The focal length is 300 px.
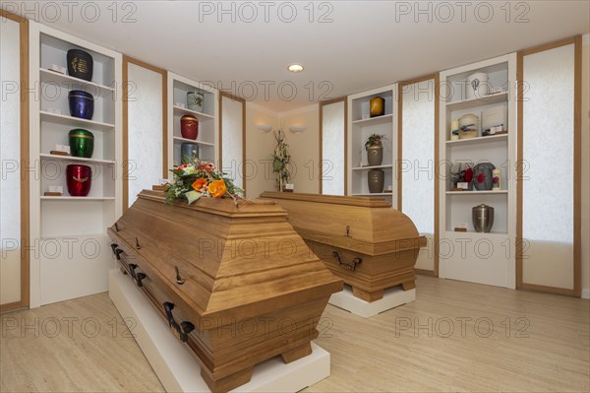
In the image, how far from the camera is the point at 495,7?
2.46 meters

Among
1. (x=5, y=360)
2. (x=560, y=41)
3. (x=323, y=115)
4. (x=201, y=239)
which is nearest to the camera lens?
(x=201, y=239)

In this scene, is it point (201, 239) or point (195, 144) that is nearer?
point (201, 239)

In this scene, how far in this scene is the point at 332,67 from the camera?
11.8ft

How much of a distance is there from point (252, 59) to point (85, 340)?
9.80 feet

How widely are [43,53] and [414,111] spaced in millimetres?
4094

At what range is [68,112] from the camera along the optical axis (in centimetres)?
306

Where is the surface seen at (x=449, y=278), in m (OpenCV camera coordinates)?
(1.82, 0.96, 3.54)

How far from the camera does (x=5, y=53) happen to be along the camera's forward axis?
2.46m

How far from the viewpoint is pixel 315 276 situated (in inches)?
55.4

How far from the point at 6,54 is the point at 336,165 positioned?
388 centimetres

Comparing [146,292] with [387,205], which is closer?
[146,292]

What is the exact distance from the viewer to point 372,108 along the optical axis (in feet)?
14.2

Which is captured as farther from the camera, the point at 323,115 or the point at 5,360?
the point at 323,115

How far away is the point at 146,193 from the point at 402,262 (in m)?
2.35

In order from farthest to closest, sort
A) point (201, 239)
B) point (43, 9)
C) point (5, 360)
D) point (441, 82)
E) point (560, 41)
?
point (441, 82), point (560, 41), point (43, 9), point (5, 360), point (201, 239)

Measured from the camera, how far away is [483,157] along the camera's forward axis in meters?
3.63

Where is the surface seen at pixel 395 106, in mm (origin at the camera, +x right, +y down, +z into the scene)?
(1353, -1202, 4043)

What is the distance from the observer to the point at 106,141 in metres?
3.24

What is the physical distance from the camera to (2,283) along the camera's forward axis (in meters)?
2.43

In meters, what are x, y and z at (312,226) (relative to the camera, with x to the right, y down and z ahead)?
(0.16, 0.27, 2.74)

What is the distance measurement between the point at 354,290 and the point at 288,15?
2.37 meters

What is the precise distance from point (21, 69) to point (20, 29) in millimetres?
339
